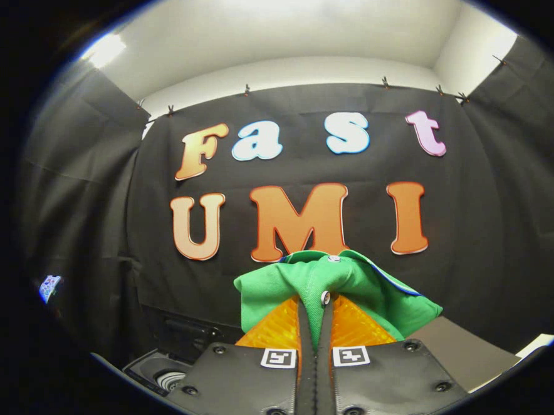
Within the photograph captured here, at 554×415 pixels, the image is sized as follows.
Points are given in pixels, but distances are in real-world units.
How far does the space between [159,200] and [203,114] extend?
624 millimetres

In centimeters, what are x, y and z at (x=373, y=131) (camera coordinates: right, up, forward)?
(45.6, 43.4, 83.7)

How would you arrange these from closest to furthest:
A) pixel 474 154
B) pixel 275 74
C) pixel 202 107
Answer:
pixel 474 154, pixel 202 107, pixel 275 74

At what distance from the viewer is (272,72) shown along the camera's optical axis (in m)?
1.656

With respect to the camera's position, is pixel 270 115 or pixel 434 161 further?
pixel 270 115

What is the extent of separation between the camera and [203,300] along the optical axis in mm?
784

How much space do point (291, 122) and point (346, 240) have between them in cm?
68.7

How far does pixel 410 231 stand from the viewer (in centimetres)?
68.4

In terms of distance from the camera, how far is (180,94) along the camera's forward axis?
1.801 meters

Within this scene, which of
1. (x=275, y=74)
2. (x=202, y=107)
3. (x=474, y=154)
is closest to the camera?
(x=474, y=154)

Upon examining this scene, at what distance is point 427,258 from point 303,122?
0.927 meters

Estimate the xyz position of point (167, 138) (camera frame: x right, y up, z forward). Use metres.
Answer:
(-0.700, 0.470, 1.041)

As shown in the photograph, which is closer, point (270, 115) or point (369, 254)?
point (369, 254)

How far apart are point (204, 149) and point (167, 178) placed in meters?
0.272

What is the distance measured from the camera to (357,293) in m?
0.130

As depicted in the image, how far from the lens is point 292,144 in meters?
0.881

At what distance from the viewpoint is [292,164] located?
85.1 centimetres

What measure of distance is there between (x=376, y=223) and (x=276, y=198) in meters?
0.416

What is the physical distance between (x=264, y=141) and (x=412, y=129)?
2.558 ft

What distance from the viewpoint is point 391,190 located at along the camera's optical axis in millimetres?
743

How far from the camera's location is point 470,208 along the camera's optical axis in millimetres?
634

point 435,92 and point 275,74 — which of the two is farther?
point 275,74

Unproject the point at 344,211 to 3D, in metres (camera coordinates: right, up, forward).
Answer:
(0.263, -0.017, 0.756)
